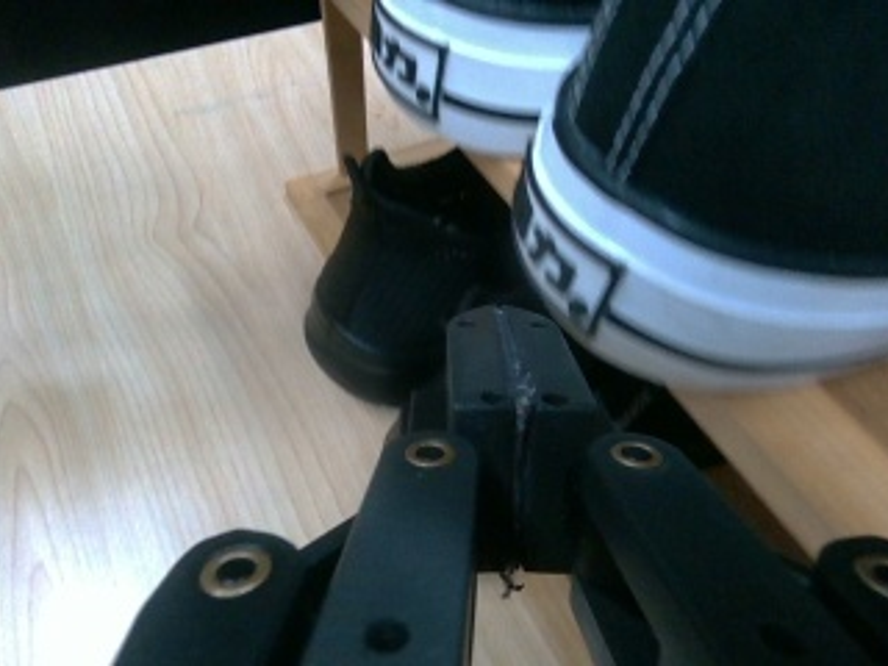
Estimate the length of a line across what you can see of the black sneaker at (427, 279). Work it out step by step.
Physical span ≈ 6.7 cm
Opposite edges: (334, 254), (479, 293)
Apparent span = √((479 − 334)² + (293 − 254)²) = 150 px
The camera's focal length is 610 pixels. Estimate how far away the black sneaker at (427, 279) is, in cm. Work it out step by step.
Distance = focal length × physical span ÷ apparent span = 610 × 6.7 ÷ 150 = 27.2 cm
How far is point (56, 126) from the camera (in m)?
0.42
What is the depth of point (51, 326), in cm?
33.0
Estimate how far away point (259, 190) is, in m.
0.40
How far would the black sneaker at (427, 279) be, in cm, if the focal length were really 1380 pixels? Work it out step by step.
Distance = focal length × physical span ÷ apparent span = 1380 × 6.7 ÷ 150 = 61.6 cm
